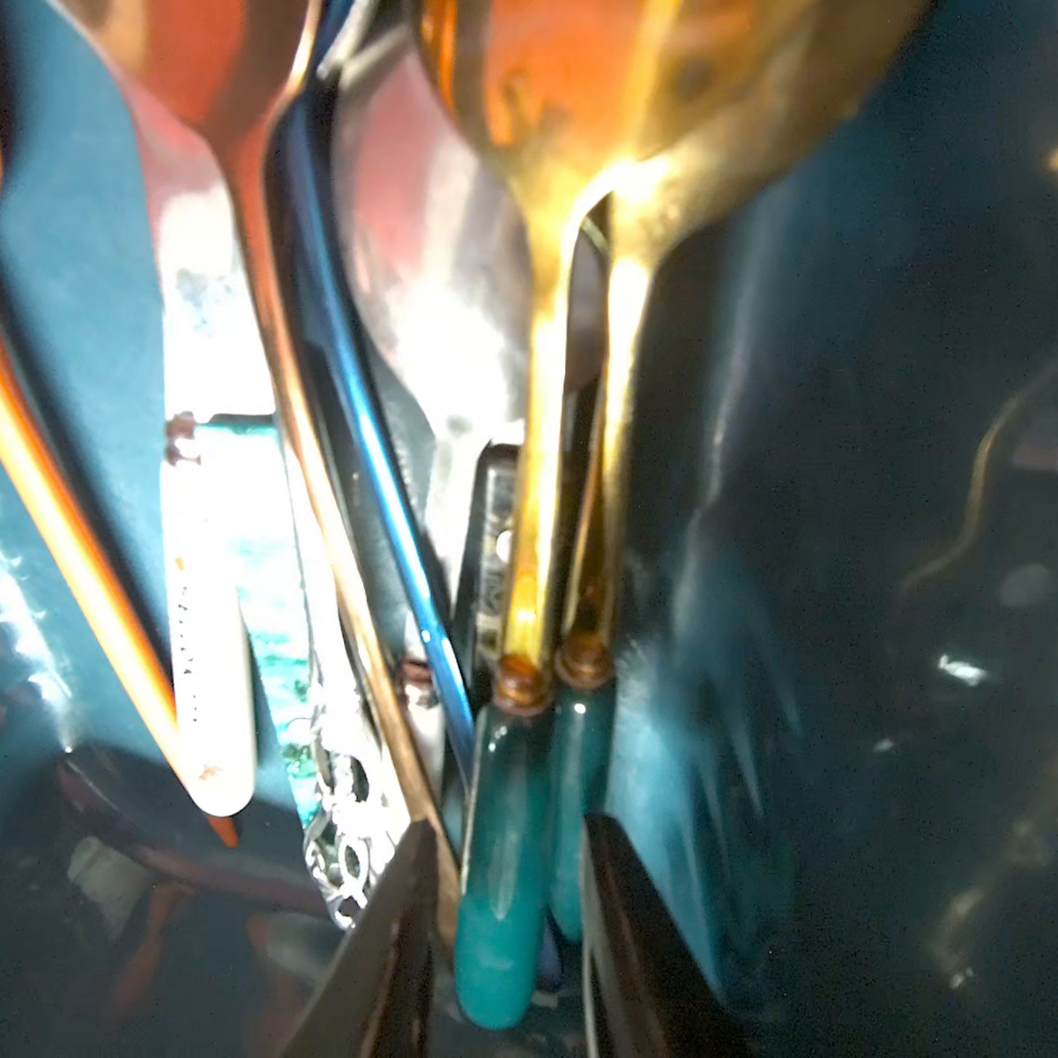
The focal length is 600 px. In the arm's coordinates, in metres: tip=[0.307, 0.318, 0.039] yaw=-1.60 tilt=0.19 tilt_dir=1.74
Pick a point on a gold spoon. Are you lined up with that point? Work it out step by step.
Gold spoon: at (497, 870)
Going straight down, the gripper lands at: (511, 856)
Error right in the picture ≈ -0.002 m
Error up in the picture ≈ 0.001 m
Picture right, in the arm's axes = (cos(yaw), sin(yaw)) = (cos(-1.60), sin(-1.60)) = (-0.029, -1.000)
Picture up, in the arm's axes = (-sin(yaw), cos(yaw)) = (1.000, -0.029)
Move = error right × picture right + error up × picture up = -0.002 × (-0.029, -1.000) + 0.001 × (1.000, -0.029) = (0.001, 0.002) m
New position = tip + move = (0.307, 0.318) + (0.001, 0.002) = (0.308, 0.320) m
Distance to move = √(0.001² + 0.002²) = 0.002 m
Lined up (within 0.02 m)? 0.002 < 0.02, so yes
